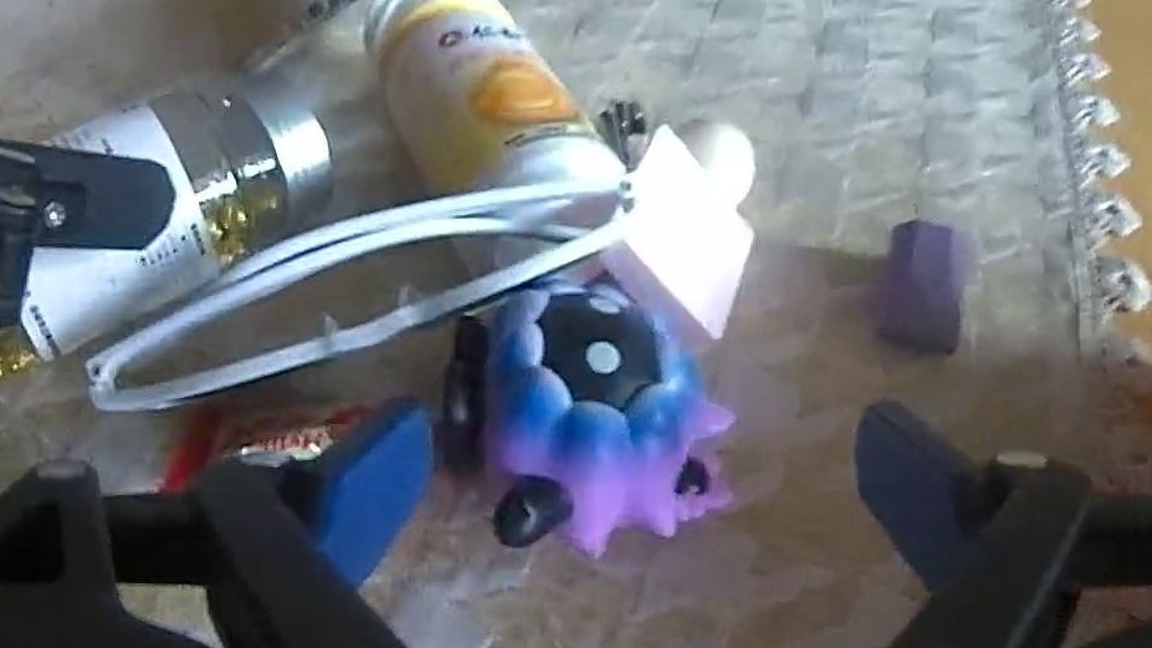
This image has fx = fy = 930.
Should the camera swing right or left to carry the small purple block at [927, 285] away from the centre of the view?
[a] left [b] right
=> a
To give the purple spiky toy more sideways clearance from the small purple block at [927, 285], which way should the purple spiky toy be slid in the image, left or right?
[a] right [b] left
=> b
